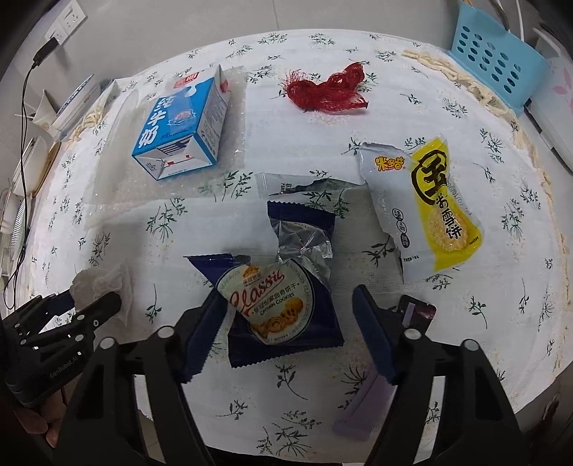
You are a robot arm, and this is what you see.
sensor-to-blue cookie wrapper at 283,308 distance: 114 mm
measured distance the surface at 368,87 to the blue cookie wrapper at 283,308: 227 mm
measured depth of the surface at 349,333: 123 mm
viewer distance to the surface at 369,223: 144 mm
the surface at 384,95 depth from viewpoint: 182 mm
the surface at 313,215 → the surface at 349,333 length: 76 mm
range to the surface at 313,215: 132 mm
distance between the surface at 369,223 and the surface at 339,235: 22 mm
